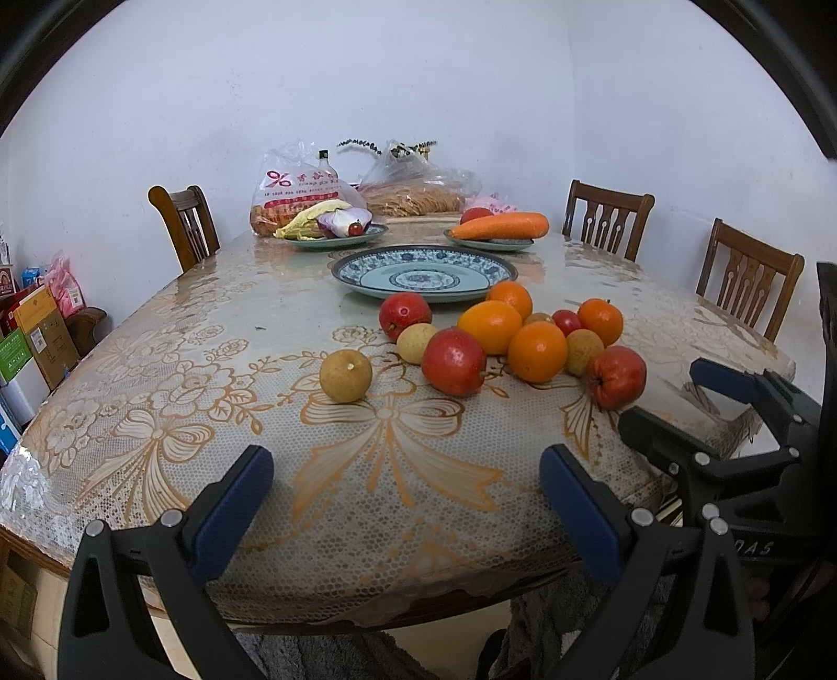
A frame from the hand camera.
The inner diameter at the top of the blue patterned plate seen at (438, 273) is 16 centimetres.
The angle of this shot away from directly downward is 62°.
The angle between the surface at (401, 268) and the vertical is 85°.
